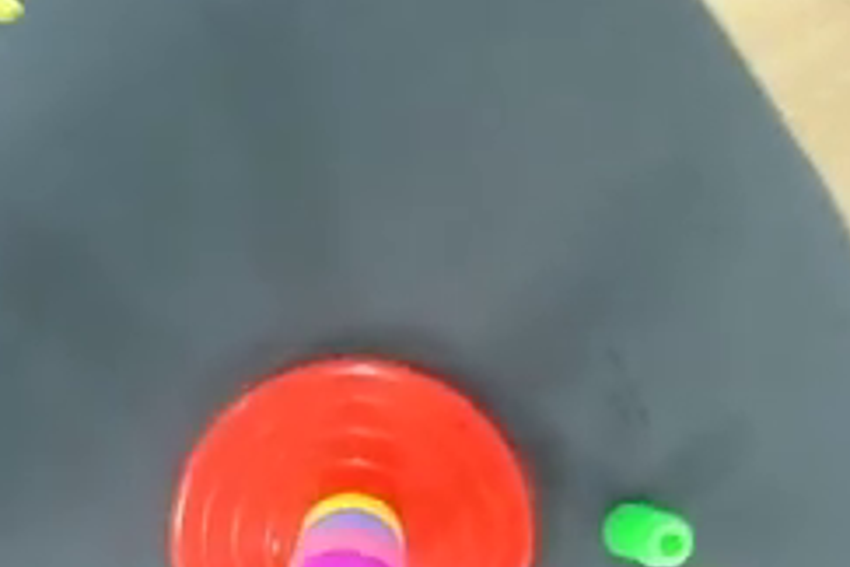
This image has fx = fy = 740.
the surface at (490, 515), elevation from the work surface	0.02 m
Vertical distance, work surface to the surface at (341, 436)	0.02 m
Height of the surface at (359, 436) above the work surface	0.02 m
